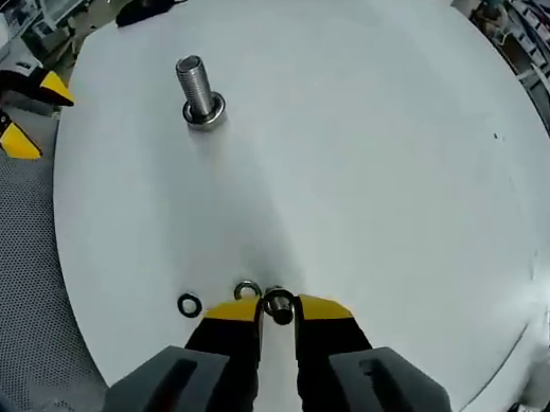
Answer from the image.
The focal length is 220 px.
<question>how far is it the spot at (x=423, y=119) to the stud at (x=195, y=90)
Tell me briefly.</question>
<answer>The distance from the spot at (x=423, y=119) to the stud at (x=195, y=90) is 9.2 in.</answer>
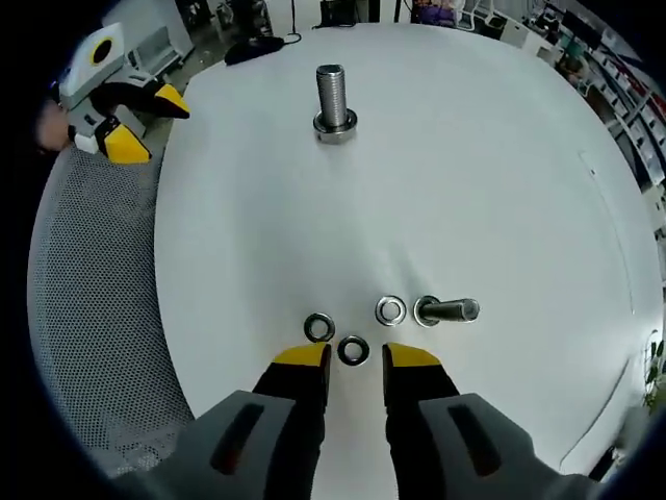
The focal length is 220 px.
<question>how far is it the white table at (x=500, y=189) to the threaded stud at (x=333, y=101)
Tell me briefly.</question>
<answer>The distance from the white table at (x=500, y=189) to the threaded stud at (x=333, y=101) is 6.1 in.</answer>
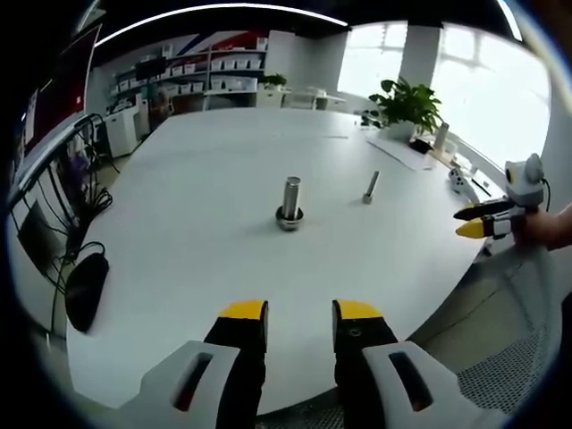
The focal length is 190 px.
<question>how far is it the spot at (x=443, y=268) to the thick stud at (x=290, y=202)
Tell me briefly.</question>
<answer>The distance from the spot at (x=443, y=268) to the thick stud at (x=290, y=202) is 10.2 in.</answer>
